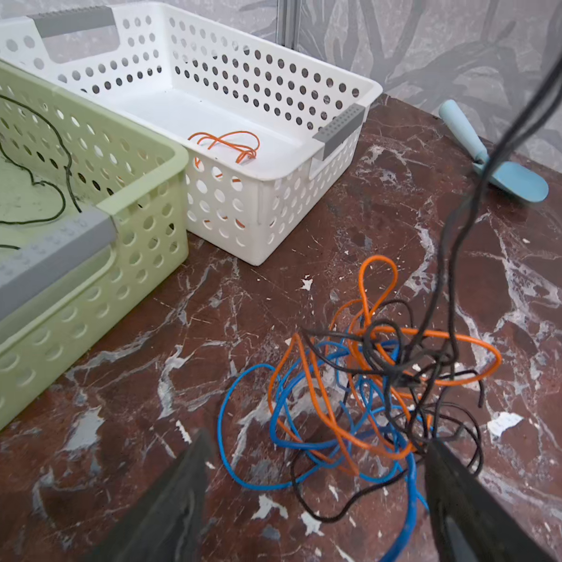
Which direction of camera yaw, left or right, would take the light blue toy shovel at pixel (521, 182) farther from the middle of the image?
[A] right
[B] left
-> B
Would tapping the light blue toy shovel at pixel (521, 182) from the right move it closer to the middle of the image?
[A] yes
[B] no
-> A
